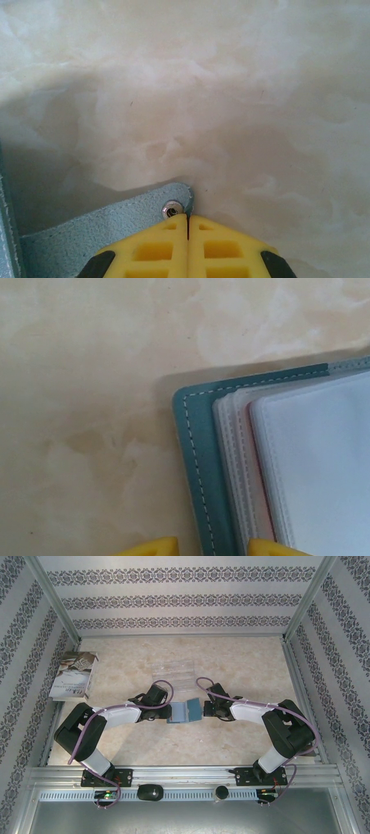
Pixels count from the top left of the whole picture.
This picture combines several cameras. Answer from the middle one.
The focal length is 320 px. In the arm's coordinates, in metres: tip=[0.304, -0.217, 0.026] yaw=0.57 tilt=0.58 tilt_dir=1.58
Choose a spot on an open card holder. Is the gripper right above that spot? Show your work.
Open card holder: pixel (197, 483)
Where the gripper would land: (204, 544)
Offset right in the image ≈ -0.001 m
Offset up in the image ≈ 0.020 m
Image right, in the arm's axes = (cos(yaw), sin(yaw)) = (cos(0.57), sin(0.57)) = (0.842, 0.540)
Image up, in the arm's axes = (-sin(yaw), cos(yaw)) = (-0.540, 0.842)
Move = offset right × image right + offset up × image up = -0.001 × (0.842, 0.540) + 0.020 × (-0.540, 0.842) = (-0.012, 0.016) m
Target = tip + move = (0.304, -0.217) + (-0.012, 0.016) = (0.292, -0.201) m
Distance to move = √((-0.012)² + 0.016²) = 0.02000 m
Lined up (within 0.02 m)? 0.02000 ≥ 0.02, so no
